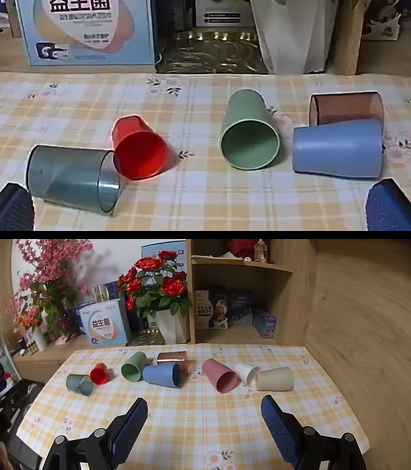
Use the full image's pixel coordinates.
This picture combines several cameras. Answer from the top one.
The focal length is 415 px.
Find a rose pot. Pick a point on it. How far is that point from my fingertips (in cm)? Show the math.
Where the fingertips would meet: at (196, 173), depth ≈ 13.1 cm
Rose pot: at (294, 29), depth ≈ 68.0 cm
Forward = object depth - fingertip depth = 68.0 - 13.1 = 54.9 cm
Right of the fingertips ≈ 16.3 cm
Down from the fingertips ≈ -9.5 cm
Total distance = √(forward² + right² + down²) = √(54.9² + 16.3² + (-9.5)²) = 58.1 cm
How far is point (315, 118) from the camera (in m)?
0.511
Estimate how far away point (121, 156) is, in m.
0.489
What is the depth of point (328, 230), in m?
0.401
